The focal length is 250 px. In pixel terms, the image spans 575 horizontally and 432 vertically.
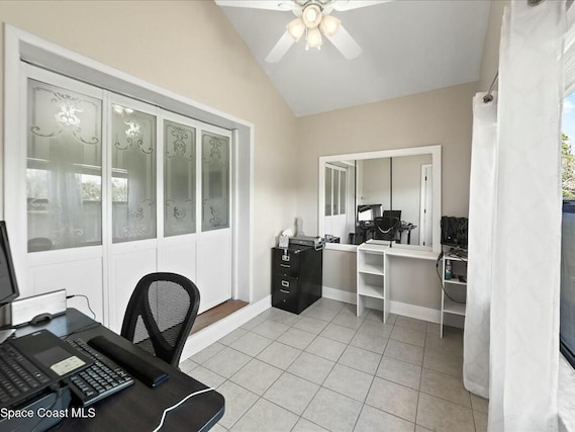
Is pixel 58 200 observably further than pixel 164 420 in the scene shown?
Yes

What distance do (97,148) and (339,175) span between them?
9.11ft

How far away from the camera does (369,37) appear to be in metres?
2.42

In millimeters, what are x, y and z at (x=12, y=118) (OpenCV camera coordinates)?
(-1464, -517, 1280)

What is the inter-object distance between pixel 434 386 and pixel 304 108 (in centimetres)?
339

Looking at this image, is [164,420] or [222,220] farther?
[222,220]

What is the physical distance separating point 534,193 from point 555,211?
0.09 meters

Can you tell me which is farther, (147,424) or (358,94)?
(358,94)

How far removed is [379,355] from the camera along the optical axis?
229 centimetres

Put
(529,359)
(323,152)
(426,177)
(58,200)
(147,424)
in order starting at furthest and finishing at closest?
(323,152)
(426,177)
(58,200)
(529,359)
(147,424)

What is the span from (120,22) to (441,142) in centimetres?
315

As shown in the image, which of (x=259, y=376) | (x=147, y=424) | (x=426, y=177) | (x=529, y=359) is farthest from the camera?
(x=426, y=177)

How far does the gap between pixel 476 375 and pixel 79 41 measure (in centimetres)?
353

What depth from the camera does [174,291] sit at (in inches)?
46.6

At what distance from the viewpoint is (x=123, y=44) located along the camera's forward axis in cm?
172

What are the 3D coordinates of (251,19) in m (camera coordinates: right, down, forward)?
(-0.37, -1.98, 2.49)

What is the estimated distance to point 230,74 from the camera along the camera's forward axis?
2.61 m

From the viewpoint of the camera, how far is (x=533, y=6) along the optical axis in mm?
996

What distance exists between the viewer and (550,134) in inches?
38.9

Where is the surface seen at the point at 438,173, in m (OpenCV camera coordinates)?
(1.70, -0.48, 2.83)

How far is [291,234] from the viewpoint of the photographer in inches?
140

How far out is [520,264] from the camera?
3.47 feet

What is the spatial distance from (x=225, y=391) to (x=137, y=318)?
103 cm
